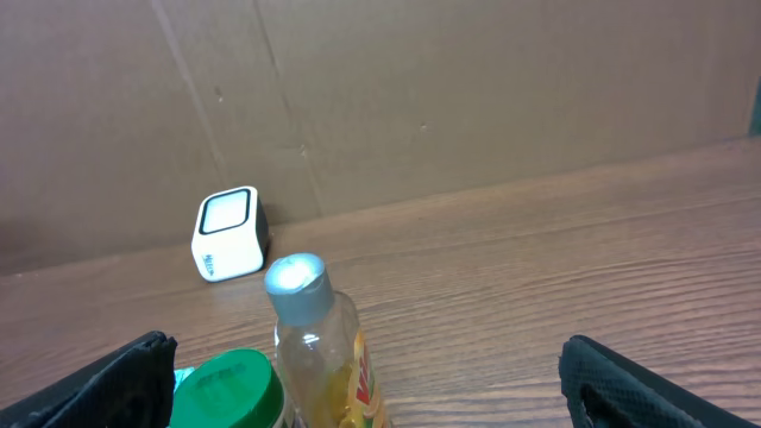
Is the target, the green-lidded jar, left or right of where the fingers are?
Left for the green-lidded jar.

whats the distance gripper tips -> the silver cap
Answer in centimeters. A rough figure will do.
My estimate: 10 cm.

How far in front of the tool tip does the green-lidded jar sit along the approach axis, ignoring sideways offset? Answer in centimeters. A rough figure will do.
The green-lidded jar: 9 cm.

